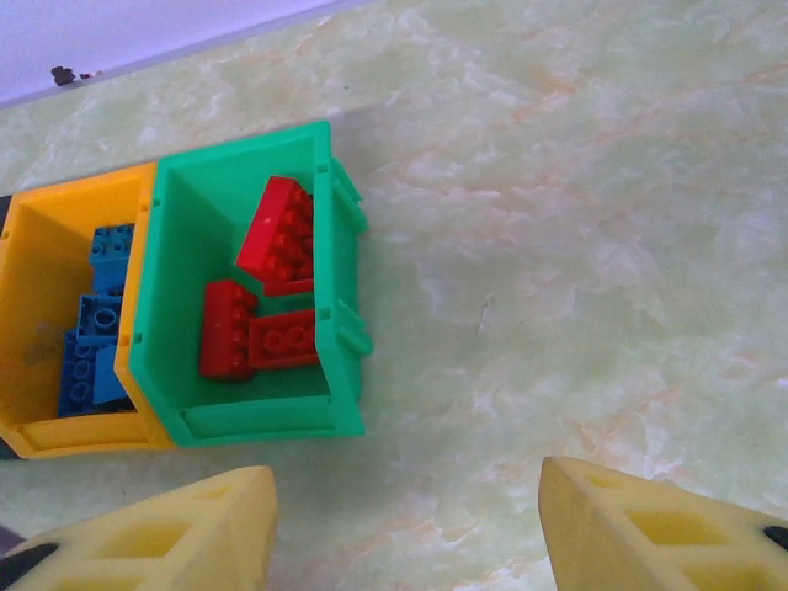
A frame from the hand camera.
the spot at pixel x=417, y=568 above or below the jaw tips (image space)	below
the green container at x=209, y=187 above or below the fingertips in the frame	above
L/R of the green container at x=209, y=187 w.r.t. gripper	left
